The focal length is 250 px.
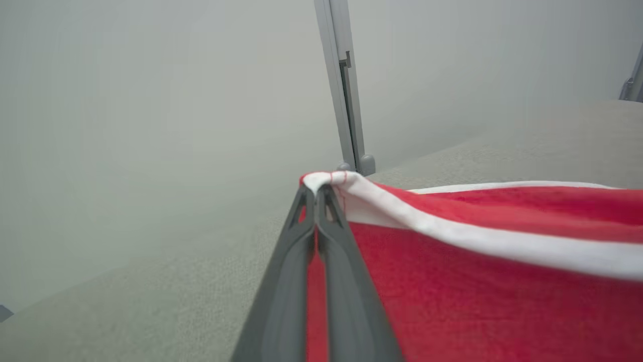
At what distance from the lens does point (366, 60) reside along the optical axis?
565mm

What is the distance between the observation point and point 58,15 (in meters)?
0.384

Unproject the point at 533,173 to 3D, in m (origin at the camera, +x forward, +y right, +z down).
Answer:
(0.269, 0.238, 0.000)

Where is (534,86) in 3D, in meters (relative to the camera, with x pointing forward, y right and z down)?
(0.710, 0.635, -0.260)

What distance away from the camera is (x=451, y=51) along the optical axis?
1.976 ft

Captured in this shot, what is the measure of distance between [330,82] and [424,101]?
266mm

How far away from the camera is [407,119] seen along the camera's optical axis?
662 mm

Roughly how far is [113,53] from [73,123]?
0.164 metres

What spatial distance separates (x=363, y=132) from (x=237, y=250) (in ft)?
1.530

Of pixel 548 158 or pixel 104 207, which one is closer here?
pixel 548 158

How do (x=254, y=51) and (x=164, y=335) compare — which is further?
(x=254, y=51)

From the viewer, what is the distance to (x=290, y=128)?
58.1 cm

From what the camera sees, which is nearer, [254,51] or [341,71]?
[254,51]

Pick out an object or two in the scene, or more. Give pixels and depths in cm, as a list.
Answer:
- pale wall [125,100]: 46.7 cm

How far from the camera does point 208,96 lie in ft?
1.651

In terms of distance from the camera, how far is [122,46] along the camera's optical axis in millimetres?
428

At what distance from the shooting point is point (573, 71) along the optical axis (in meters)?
0.718

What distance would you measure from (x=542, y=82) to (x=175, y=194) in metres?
1.065
